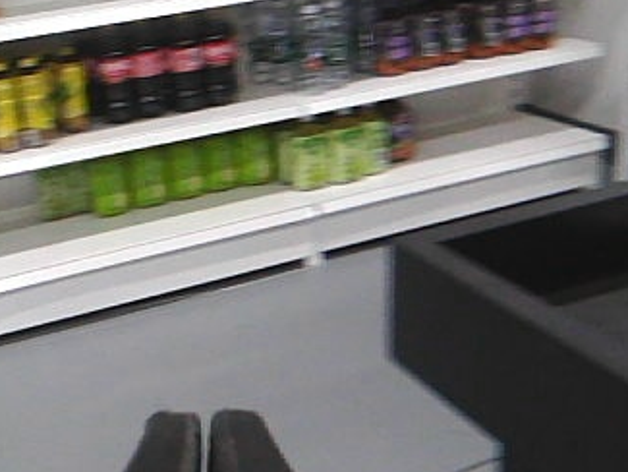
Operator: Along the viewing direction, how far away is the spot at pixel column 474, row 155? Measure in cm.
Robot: About 282.0 centimetres.
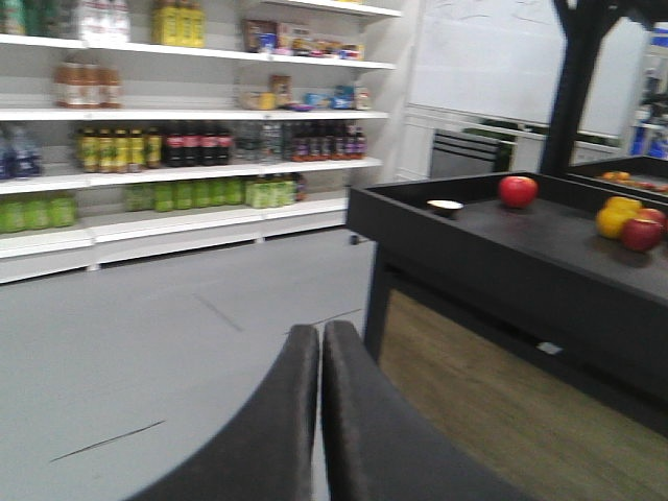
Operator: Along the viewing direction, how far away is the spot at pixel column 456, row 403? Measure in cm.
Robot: About 111.6 centimetres.
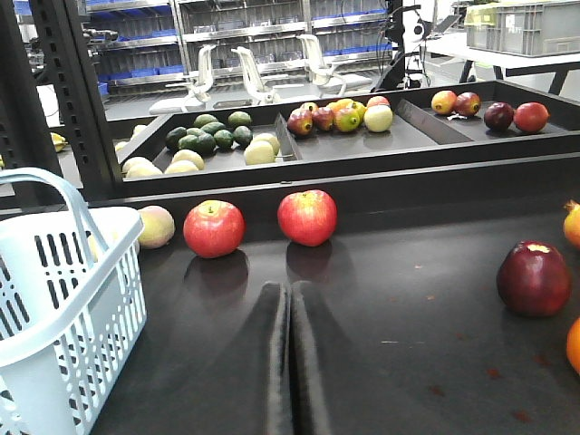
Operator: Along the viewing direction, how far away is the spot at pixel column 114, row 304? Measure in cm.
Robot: About 48.2 centimetres.
